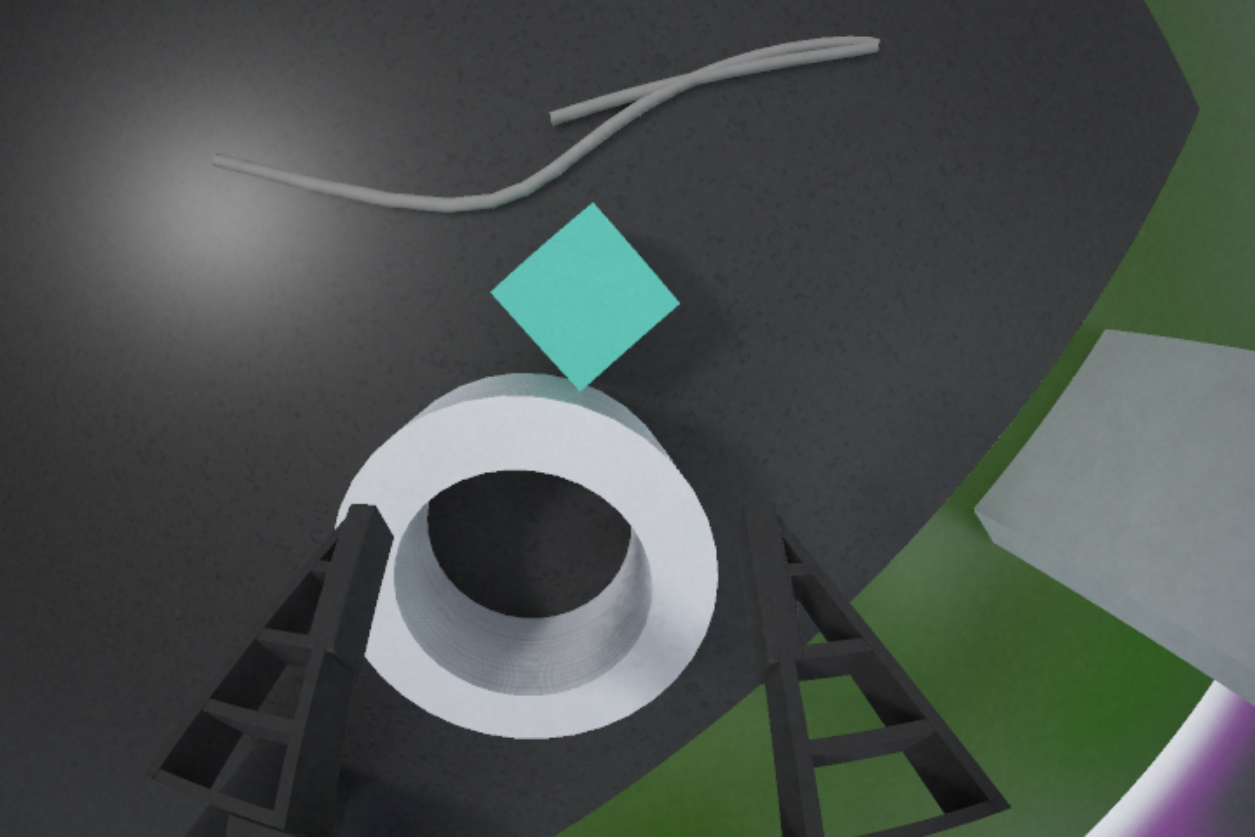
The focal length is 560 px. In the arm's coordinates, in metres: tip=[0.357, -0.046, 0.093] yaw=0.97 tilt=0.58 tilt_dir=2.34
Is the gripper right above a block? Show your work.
Block: at (584, 297)
Where the gripper would land: (555, 458)
Gap right in the image ~ 0.009 m
Gap up in the image ~ 0.041 m
Image right, in the arm's axes = (cos(yaw), sin(yaw)) = (cos(0.97), sin(0.97)) = (0.565, 0.825)
Image up, in the arm's axes = (-sin(yaw), cos(yaw)) = (-0.825, 0.565)
Move = gap right * image right + gap up * image up = 0.009 * (0.565, 0.825) + 0.041 * (-0.825, 0.565) = (-0.029, 0.031) m
New position = tip + move = (0.357, -0.046) + (-0.029, 0.031) = (0.328, -0.015) m
Distance to move = sqrt((-0.029)**2 + 0.031**2) = 0.042 m
Lined up (within 0.02 m)? 0.042 >= 0.02, so no
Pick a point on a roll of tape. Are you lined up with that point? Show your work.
Roll of tape: at (562, 651)
Where the gripper would land: (555, 458)
Gap right in the image ~ -0.003 m
Gap up in the image ~ -0.077 m
Image right, in the arm's axes = (cos(yaw), sin(yaw)) = (cos(0.97), sin(0.97)) = (0.565, 0.825)
Image up, in the arm's axes = (-sin(yaw), cos(yaw)) = (-0.825, 0.565)
Move = gap right * image right + gap up * image up = -0.003 * (0.565, 0.825) + (-0.077) * (-0.825, 0.565) = (0.062, -0.046) m
New position = tip + move = (0.357, -0.046) + (0.062, -0.046) = (0.419, -0.092) m
Distance to move = sqrt(0.062**2 + (-0.046)**2) = 0.077 m
Lined up (within 0.02 m)? 0.077 >= 0.02, so no
